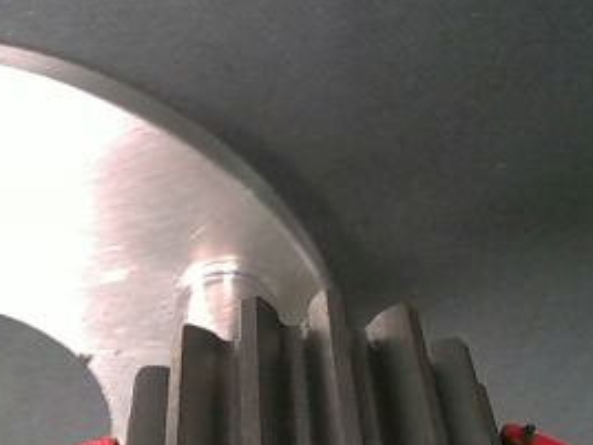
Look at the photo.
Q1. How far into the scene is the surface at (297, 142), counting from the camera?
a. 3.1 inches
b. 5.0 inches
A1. b.

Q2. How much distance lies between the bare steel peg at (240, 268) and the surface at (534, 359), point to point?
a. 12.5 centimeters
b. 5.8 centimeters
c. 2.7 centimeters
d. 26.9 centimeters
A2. b.

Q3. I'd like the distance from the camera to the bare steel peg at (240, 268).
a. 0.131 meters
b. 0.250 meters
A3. a.

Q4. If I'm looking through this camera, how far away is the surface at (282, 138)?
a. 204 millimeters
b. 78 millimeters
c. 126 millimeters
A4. c.

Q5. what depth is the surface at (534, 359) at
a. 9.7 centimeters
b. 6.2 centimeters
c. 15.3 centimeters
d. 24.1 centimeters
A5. c.

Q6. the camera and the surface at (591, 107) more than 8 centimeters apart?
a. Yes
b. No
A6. a.

